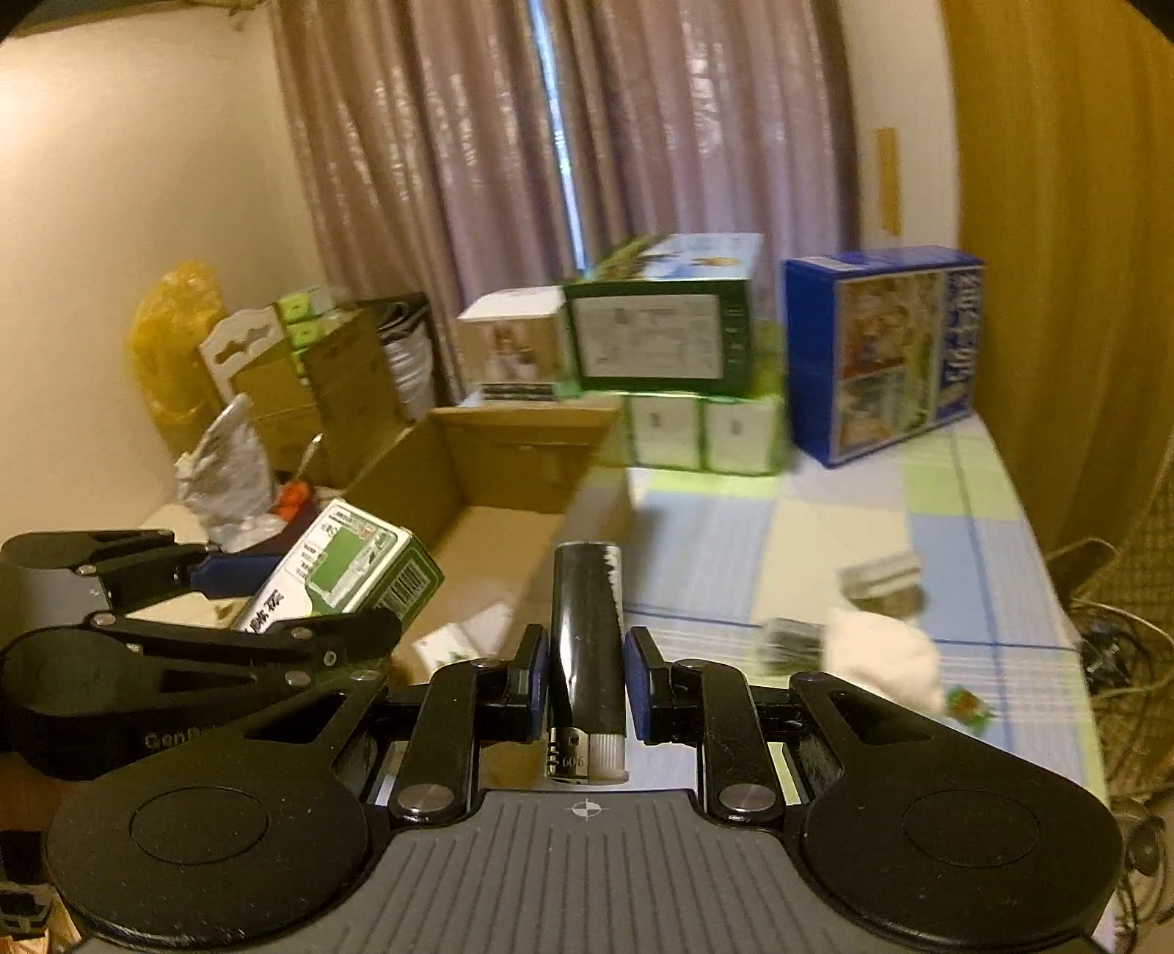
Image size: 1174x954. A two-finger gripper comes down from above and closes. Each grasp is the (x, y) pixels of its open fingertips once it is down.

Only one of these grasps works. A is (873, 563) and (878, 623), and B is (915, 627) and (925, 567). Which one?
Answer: A

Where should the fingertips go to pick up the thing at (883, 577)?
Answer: [[834, 582], [925, 586]]

